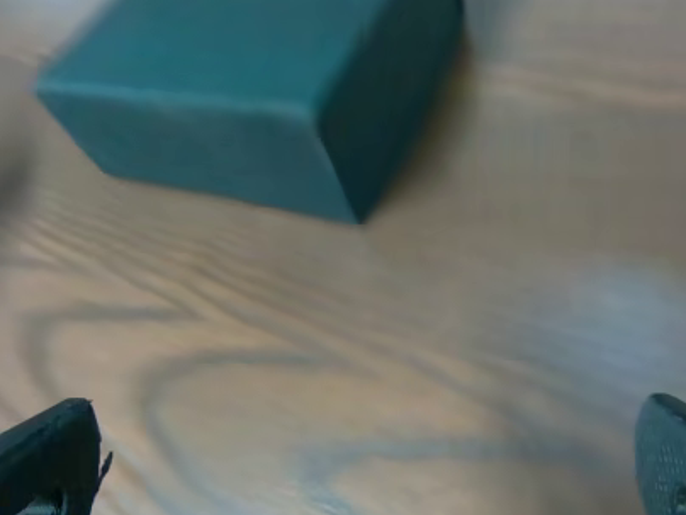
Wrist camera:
From the viewpoint of this photo, the container at (260,53) is 26 centimetres away.
Relative to the camera, the point at (219,405) sits at a depth of 25 centimetres.
The point at (493,471) is at a depth of 20 centimetres.
The depth of the point at (294,310) is 27 centimetres.
Along the camera's viewing axis, the point at (303,11) is 27 centimetres out.
The camera is separated from the point at (466,342) by 24 centimetres.
Between the point at (204,490) and the point at (214,2), the lens is nearest to the point at (204,490).
